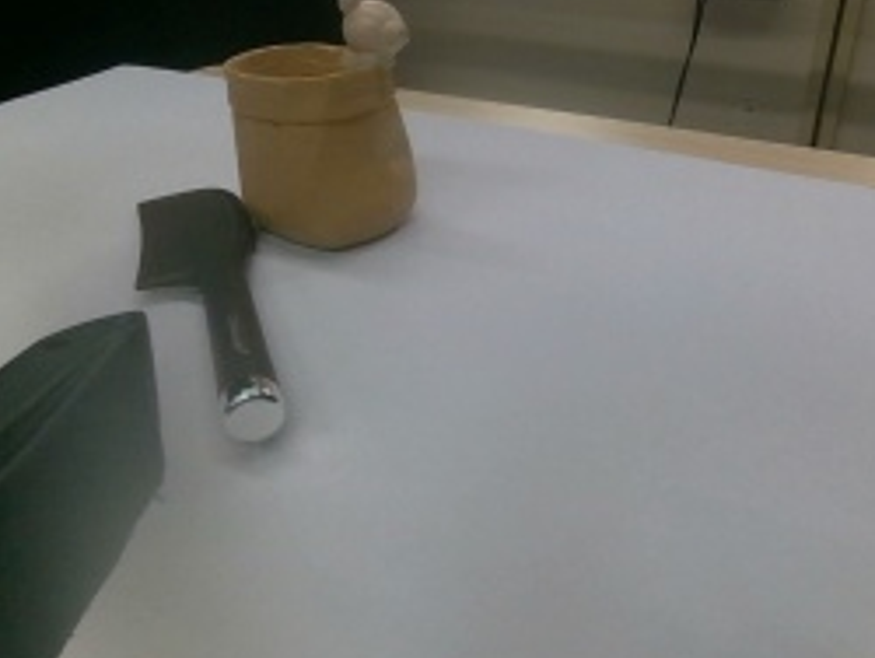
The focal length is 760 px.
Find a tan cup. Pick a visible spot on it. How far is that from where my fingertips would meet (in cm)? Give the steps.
Where the fingertips would meet: at (514, 330), depth ≈ 11.2 cm
Tan cup: at (316, 120), depth ≈ 31.9 cm
Forward = object depth - fingertip depth = 31.9 - 11.2 = 20.7 cm
Right of the fingertips ≈ -6.6 cm
Down from the fingertips ≈ -7.6 cm
Total distance = √(forward² + right² + down²) = √(20.7² + (-6.6)² + (-7.6)²) = 23.0 cm
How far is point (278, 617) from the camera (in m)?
0.18
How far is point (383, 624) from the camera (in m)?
0.18
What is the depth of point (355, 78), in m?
0.32
